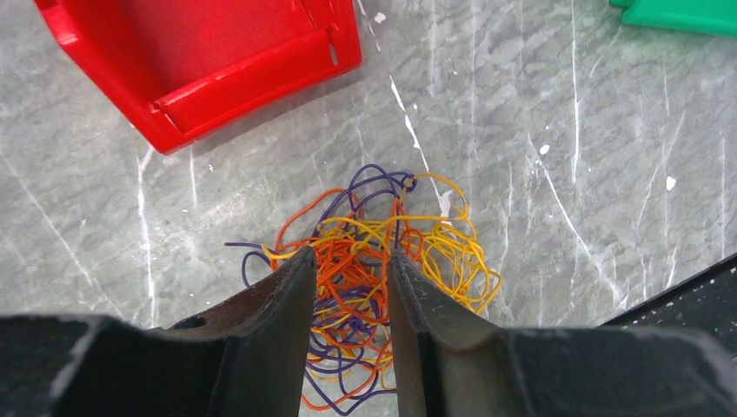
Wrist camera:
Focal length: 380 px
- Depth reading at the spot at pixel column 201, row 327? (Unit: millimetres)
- 70 millimetres
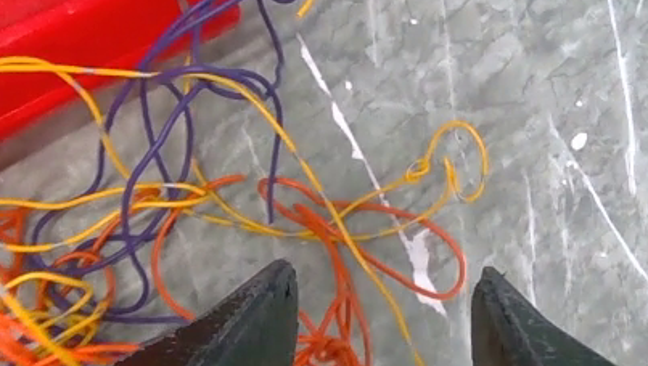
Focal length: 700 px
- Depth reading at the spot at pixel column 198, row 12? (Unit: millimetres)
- 208 millimetres
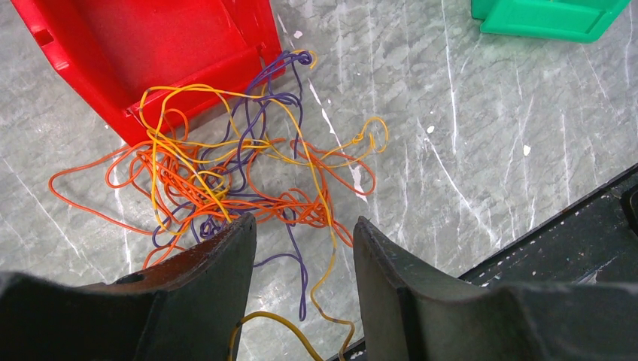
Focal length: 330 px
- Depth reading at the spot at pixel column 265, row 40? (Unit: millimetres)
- 213 millimetres
